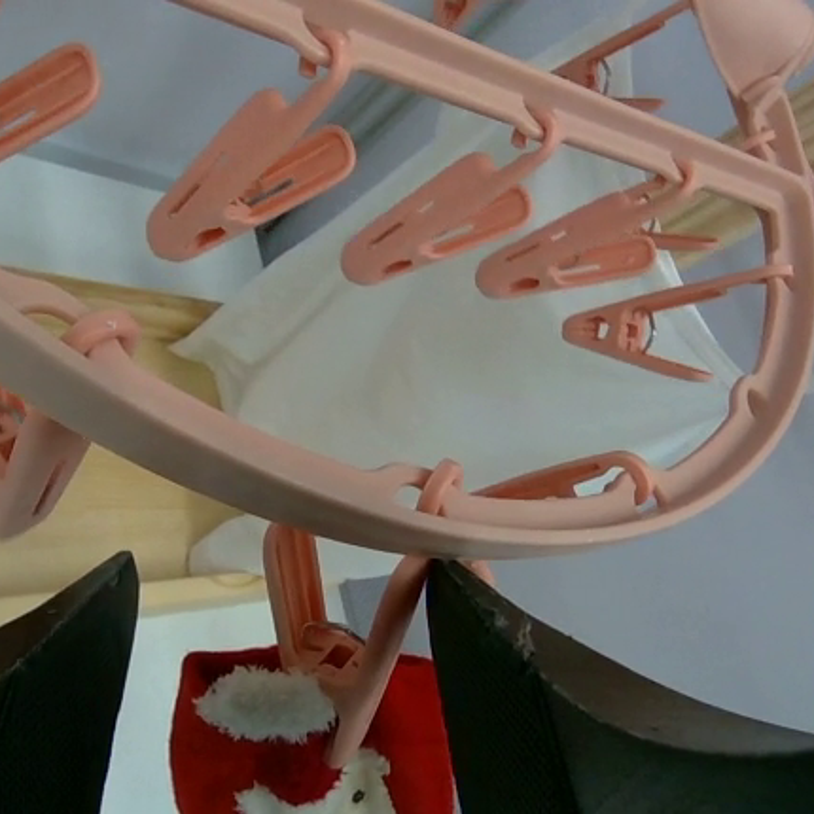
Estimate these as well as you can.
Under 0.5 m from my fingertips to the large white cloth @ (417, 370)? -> yes
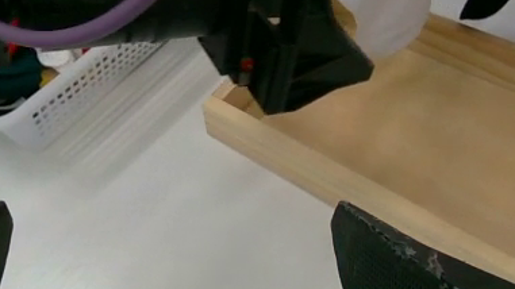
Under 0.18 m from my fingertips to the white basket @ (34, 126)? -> no
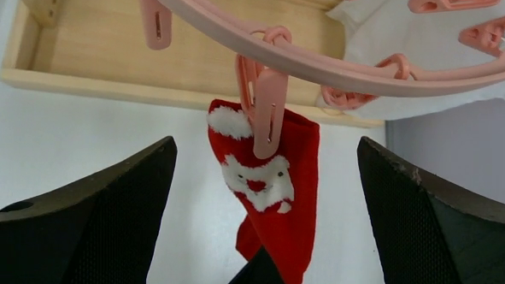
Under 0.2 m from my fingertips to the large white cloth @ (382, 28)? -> no
